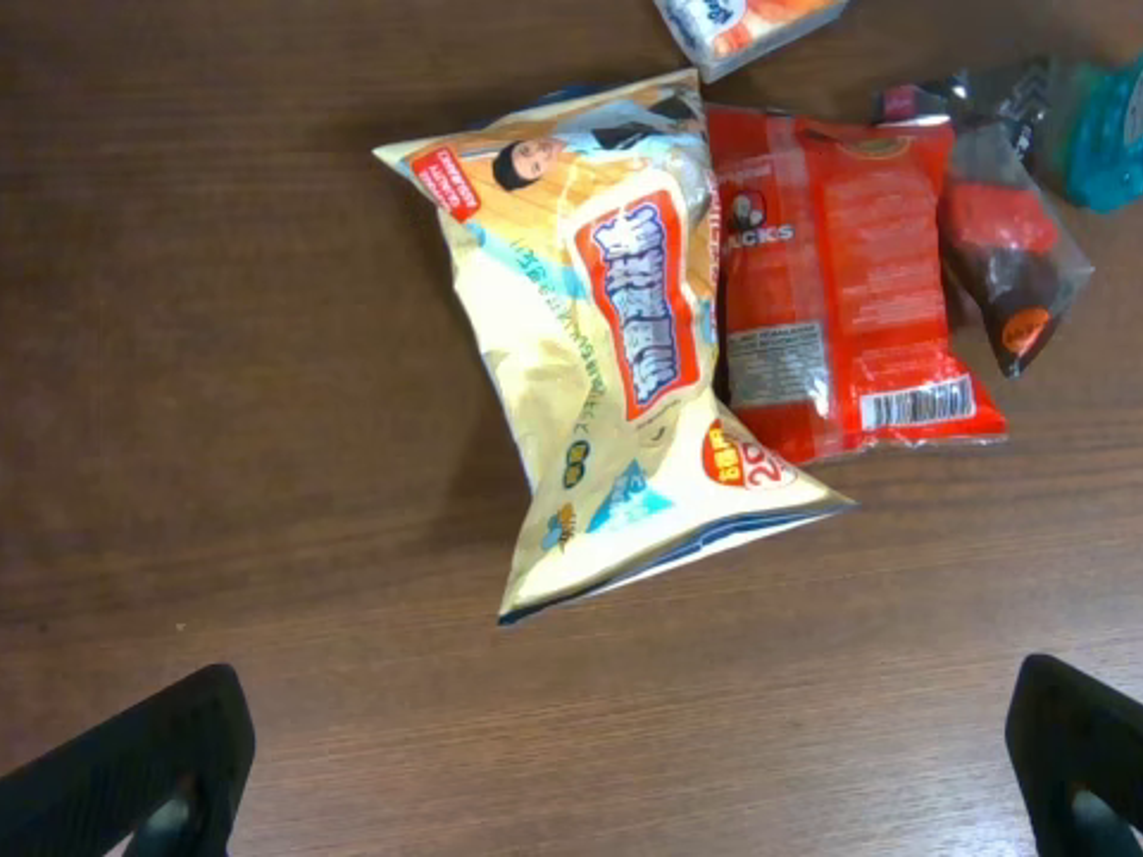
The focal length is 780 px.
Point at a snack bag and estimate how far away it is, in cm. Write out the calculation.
Position in the image: (572, 191)
Edges: (524, 110), (675, 564)
Span in pixels = sqrt((675 - 524)^2 + (564 - 110)^2) = 478 px
Real span ≈ 18.2 cm
Distance = focal length * real span / span in pixels = 780 * 18.2 / 478 = 29.7 cm
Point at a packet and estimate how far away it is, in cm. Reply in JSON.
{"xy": [1017, 263], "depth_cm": 32.9}
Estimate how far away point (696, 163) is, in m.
0.287
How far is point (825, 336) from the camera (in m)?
0.302
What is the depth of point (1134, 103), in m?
0.323
